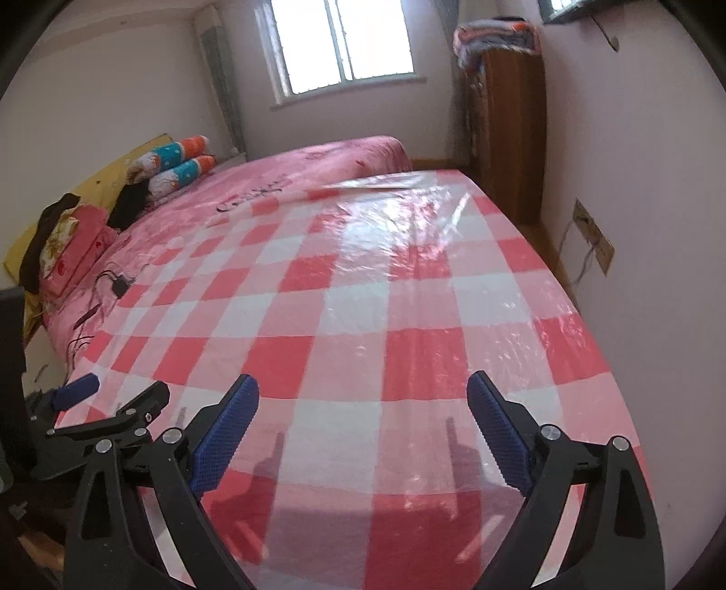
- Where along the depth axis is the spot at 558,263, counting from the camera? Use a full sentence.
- In this image, the depth of the spot at 558,263 is roughly 39.5 in.
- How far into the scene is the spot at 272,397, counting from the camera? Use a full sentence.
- The camera is separated from the spot at 272,397 by 7.0 in.
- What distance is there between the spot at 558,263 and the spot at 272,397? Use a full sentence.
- The distance of the spot at 558,263 from the spot at 272,397 is about 49.0 in.
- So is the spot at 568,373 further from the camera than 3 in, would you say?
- yes
